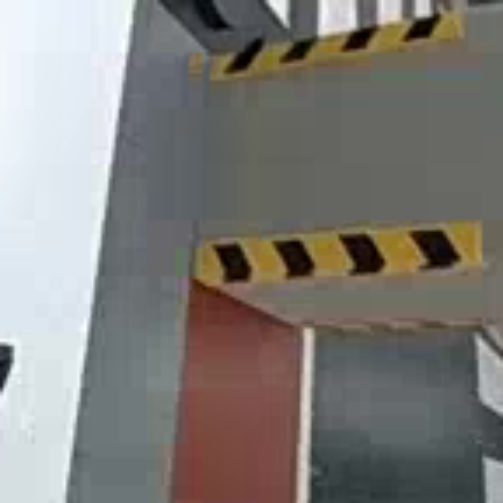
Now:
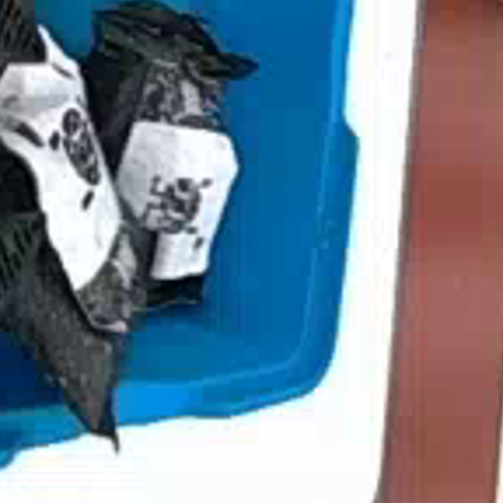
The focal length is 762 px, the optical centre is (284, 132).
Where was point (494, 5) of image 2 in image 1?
[261, 320]
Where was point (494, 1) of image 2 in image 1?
[261, 317]
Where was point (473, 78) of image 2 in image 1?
[242, 397]
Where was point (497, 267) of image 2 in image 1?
out of view
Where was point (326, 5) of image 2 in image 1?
out of view
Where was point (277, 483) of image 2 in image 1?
out of view
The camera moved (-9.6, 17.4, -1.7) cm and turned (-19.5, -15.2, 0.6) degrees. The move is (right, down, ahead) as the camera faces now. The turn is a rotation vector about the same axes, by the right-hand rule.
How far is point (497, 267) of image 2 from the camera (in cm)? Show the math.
In image 1: out of view, so can't triangulate
Depth ≈ 280.5 cm
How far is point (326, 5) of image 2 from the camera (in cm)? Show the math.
In image 1: out of view, so can't triangulate
Depth ≈ 34.9 cm
